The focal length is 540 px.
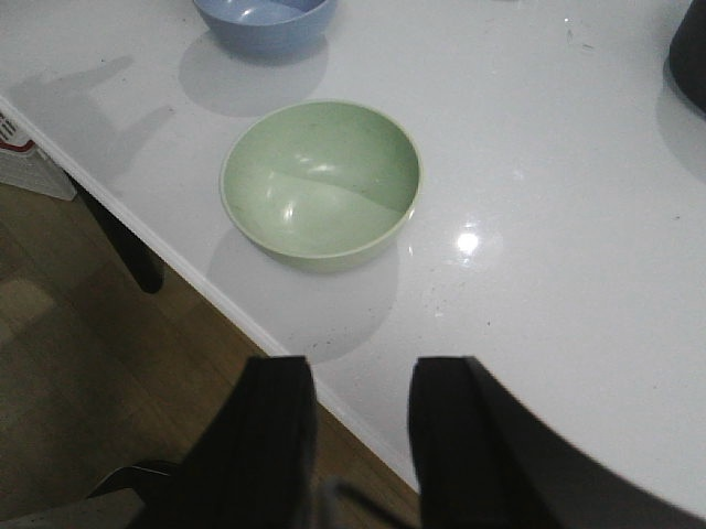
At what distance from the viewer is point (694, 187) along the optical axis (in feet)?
1.36

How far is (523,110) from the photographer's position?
1.515ft

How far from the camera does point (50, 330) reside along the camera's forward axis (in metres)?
1.25

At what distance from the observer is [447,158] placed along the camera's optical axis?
0.44 m

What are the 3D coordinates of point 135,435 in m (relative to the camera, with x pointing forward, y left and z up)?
(1.123, 0.440, -0.378)

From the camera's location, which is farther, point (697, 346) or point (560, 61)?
point (560, 61)

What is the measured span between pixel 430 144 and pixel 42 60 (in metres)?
0.37

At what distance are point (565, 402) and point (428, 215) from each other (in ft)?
0.52

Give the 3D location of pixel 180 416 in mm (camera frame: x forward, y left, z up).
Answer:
(1140, 353, -343)

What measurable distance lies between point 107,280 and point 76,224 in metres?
0.20

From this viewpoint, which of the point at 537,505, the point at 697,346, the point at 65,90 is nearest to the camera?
the point at 537,505

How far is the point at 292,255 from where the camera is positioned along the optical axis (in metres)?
0.33

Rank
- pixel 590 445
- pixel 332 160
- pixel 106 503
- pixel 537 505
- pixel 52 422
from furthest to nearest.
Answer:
1. pixel 52 422
2. pixel 106 503
3. pixel 332 160
4. pixel 590 445
5. pixel 537 505

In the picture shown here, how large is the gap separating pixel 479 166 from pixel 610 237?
0.358 ft

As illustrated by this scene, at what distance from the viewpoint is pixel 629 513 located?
0.07 metres

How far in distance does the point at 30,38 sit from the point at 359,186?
1.206 ft

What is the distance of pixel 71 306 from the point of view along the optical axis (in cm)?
127.7

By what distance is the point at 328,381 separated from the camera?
1.129 ft

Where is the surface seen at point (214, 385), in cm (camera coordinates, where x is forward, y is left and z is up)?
(117.0, 29.0, -28.7)

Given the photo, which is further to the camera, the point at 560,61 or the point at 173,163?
the point at 560,61

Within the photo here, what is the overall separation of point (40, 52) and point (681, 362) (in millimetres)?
587

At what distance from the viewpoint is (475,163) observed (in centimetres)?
43.2

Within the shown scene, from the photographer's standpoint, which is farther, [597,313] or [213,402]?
[213,402]
